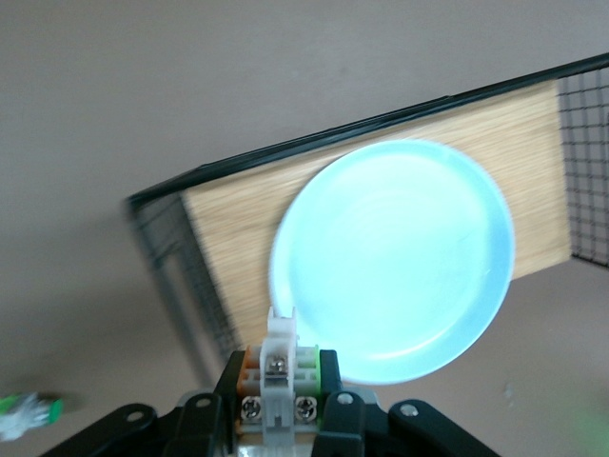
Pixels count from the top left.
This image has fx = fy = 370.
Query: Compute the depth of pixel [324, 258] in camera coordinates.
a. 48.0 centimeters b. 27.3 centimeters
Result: b
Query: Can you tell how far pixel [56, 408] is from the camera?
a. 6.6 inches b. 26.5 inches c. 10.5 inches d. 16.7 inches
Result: d
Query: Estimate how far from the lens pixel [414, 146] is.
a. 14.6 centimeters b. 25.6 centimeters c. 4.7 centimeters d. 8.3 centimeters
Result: b
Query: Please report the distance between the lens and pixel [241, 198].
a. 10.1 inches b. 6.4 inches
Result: a
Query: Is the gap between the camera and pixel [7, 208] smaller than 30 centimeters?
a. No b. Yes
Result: a
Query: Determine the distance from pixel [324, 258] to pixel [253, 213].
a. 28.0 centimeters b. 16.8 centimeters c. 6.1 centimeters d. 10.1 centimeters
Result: c
